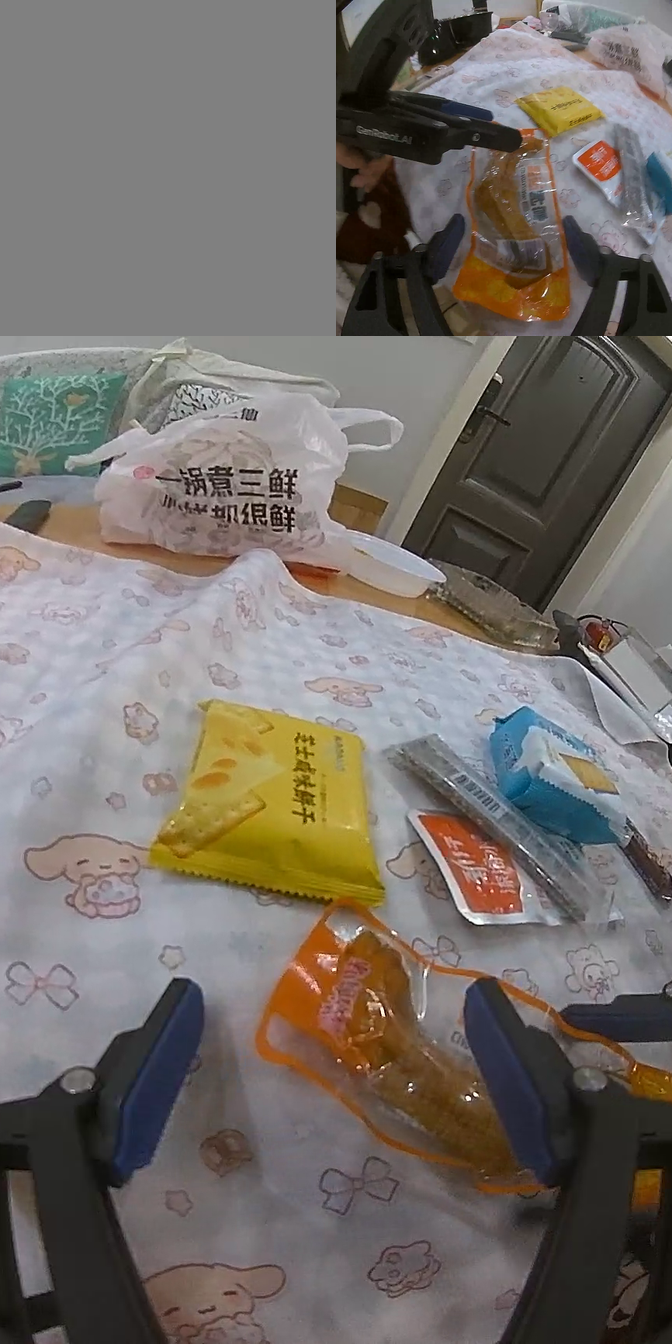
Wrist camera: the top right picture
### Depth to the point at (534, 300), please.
3.2 in

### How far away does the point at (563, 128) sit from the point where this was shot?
6.3 in

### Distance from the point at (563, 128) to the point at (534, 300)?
6.4 in

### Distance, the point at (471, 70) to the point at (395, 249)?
13.2 in

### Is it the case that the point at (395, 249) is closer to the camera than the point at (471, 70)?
yes

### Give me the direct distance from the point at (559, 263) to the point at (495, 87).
9.3 in

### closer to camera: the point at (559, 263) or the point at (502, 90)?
the point at (559, 263)

